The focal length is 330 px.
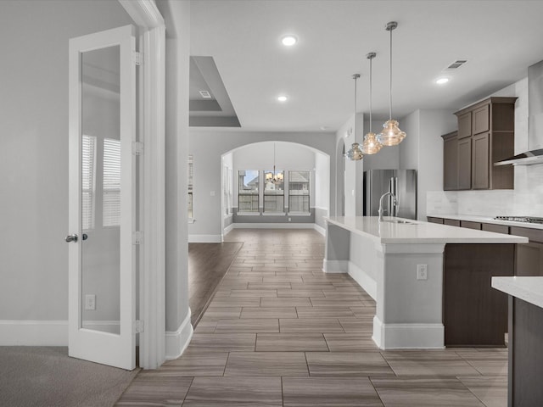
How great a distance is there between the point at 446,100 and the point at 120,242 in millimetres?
5612

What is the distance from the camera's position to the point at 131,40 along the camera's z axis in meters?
2.12

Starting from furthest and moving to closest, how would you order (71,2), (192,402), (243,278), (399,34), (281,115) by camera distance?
(281,115) → (243,278) → (399,34) → (71,2) → (192,402)

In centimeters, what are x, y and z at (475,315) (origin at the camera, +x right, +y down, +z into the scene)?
(156, 86, 254)

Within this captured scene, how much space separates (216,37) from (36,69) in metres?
1.69

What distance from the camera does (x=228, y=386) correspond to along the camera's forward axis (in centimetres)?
200

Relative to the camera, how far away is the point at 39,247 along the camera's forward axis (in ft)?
8.67

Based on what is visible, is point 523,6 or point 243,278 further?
point 243,278

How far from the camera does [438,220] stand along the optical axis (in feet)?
18.7

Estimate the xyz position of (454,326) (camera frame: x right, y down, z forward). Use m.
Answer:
(1.40, 0.94, 2.54)

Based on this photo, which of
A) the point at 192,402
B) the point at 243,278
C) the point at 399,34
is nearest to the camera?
the point at 192,402

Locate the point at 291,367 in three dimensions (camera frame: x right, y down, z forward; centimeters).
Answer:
(13, 110, 223)

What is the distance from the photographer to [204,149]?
8391 mm

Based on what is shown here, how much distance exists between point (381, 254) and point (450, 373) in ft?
2.86

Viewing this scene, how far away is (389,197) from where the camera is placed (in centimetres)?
592

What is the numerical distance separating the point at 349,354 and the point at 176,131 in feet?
6.64

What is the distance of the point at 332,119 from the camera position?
22.7 ft

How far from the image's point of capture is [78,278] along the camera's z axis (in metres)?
2.29

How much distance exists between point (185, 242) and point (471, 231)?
2361mm

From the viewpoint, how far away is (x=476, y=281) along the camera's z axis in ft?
8.33

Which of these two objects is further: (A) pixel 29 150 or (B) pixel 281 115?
(B) pixel 281 115

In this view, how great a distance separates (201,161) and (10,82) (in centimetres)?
581

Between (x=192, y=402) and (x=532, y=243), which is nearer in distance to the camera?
(x=192, y=402)
